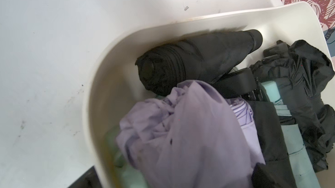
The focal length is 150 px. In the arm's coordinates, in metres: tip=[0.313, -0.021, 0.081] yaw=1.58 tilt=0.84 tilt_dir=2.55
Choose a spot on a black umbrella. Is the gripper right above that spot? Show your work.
Black umbrella: pixel (199, 58)
Where the gripper would land: (140, 149)
Gap right in the image: about 0.025 m
Gap up in the image: about 0.075 m
Image right, in the arm's axes = (cos(yaw), sin(yaw)) = (cos(1.58), sin(1.58)) = (-0.009, 1.000)
Image up, in the arm's axes = (-sin(yaw), cos(yaw)) = (-1.000, -0.009)
Move = gap right * image right + gap up * image up = 0.025 * (-0.009, 1.000) + 0.075 * (-1.000, -0.009) = (-0.075, 0.024) m
New position = tip + move = (0.313, -0.021) + (-0.075, 0.024) = (0.238, 0.003) m
Distance to move = sqrt((-0.075)^2 + 0.024^2) = 0.079 m
Lined up (within 0.02 m)? 0.079 >= 0.02, so no
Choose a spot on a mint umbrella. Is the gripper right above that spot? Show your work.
Mint umbrella: pixel (298, 163)
Where the gripper would land: (140, 149)
Gap right in the image: about 0.189 m
Gap up in the image: about -0.026 m
Image right, in the arm's axes = (cos(yaw), sin(yaw)) = (cos(1.58), sin(1.58)) = (-0.009, 1.000)
Image up, in the arm's axes = (-sin(yaw), cos(yaw)) = (-1.000, -0.009)
Move = gap right * image right + gap up * image up = 0.189 * (-0.009, 1.000) + (-0.026) * (-1.000, -0.009) = (0.024, 0.189) m
New position = tip + move = (0.313, -0.021) + (0.024, 0.189) = (0.337, 0.168) m
Distance to move = sqrt(0.024^2 + 0.189^2) = 0.191 m
Lined up (within 0.02 m)? 0.191 >= 0.02, so no
